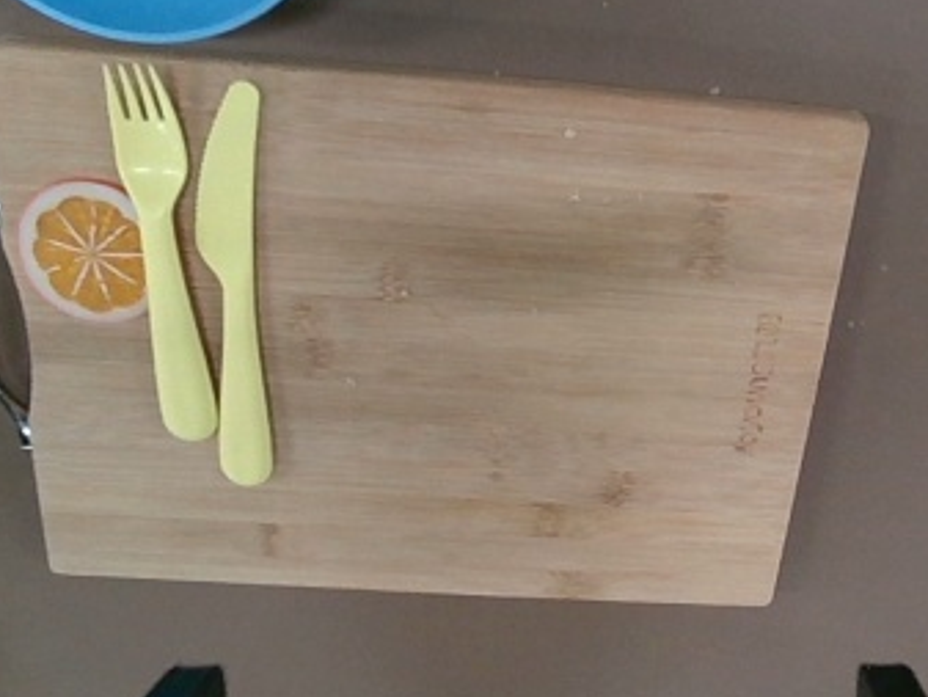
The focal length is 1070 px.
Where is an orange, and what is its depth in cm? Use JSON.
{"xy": [81, 257], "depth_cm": 40.6}
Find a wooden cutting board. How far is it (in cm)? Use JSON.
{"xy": [552, 298], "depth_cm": 43.0}
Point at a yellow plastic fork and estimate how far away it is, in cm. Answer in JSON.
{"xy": [141, 108], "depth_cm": 38.6}
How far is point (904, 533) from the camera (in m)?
0.51
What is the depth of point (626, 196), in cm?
41.4
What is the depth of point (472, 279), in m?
0.42
